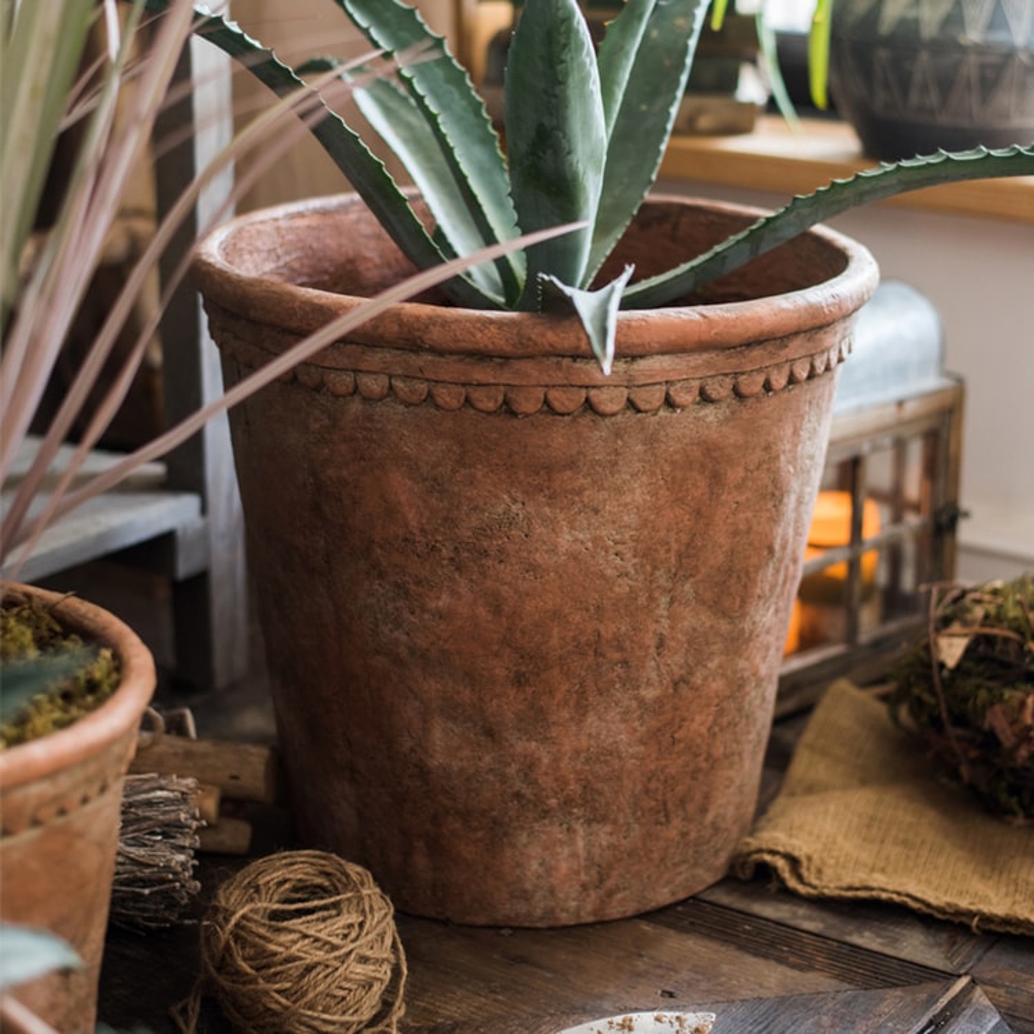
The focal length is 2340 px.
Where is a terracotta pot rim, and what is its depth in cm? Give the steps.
Location: (514, 326)
Edges: (200, 281), (867, 298)
Size in the image = √((867 − 200)² + (298 − 281)²) = 667 px
True size ≈ 27.1 cm
Depth = focal length × true size ÷ size in the image = 2340 × 27.1 ÷ 667 = 95.1 cm
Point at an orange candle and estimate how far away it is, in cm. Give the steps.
Location: (840, 532)
Edges: (829, 492), (866, 583)
Size in the image = √((866 − 829)² + (583 − 492)²) = 98 px
True size ≈ 5.3 cm
Depth = focal length × true size ÷ size in the image = 2340 × 5.3 ÷ 98 = 126.6 cm
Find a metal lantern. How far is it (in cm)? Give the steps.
Location: (877, 501)
Edges: (807, 703), (923, 298)
Size in the image = √((923 − 807)² + (703 − 298)²) = 421 px
True size ≈ 22.7 cm
Depth = focal length × true size ÷ size in the image = 2340 × 22.7 ÷ 421 = 126.2 cm
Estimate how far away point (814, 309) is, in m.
0.966
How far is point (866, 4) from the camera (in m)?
1.308
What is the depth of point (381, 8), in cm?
99.9
